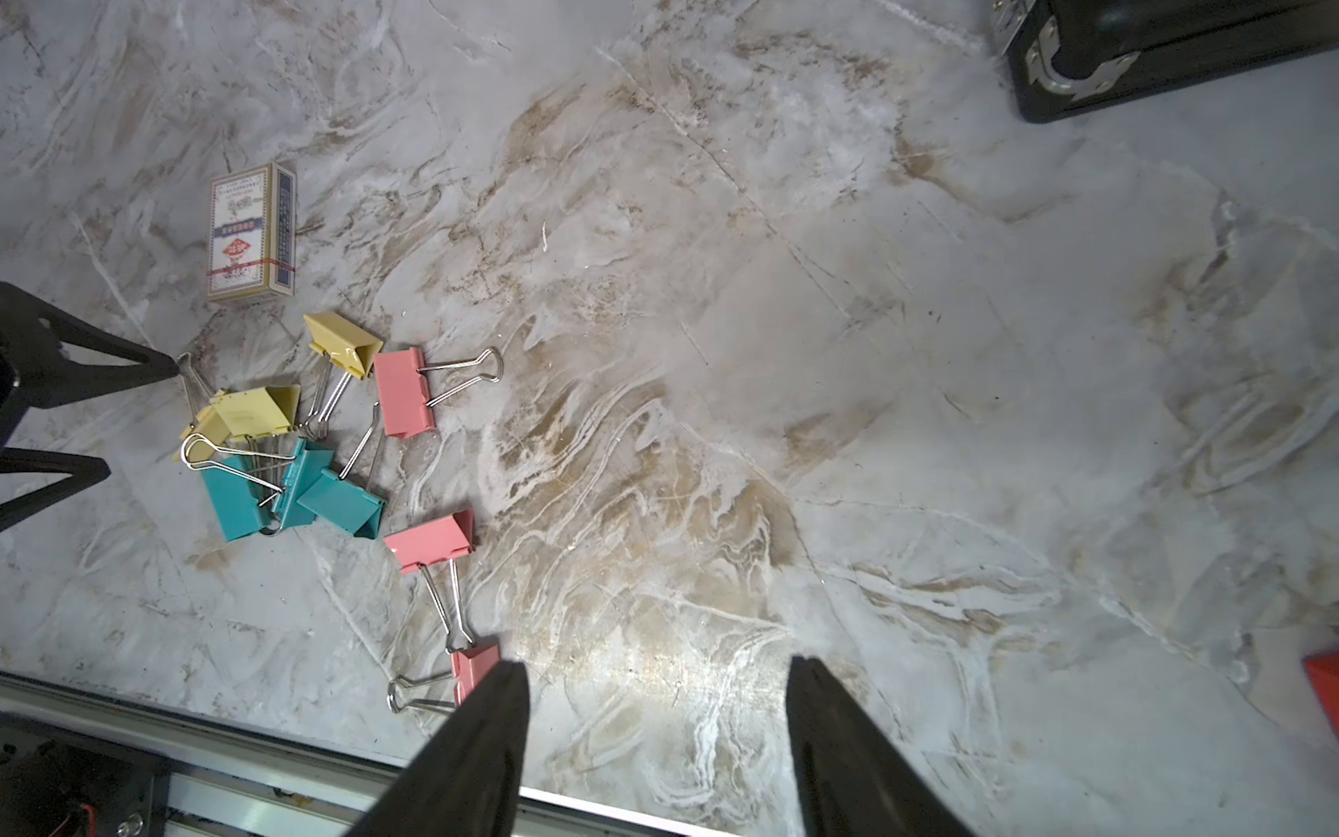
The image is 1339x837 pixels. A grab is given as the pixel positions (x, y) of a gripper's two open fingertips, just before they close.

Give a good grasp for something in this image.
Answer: [[262, 550], [321, 430]]

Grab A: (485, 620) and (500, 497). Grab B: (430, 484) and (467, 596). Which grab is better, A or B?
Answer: B

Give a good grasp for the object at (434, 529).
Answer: [[384, 557], [497, 518]]

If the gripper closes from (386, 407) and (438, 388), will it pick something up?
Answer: Yes

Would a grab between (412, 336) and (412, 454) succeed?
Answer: Yes

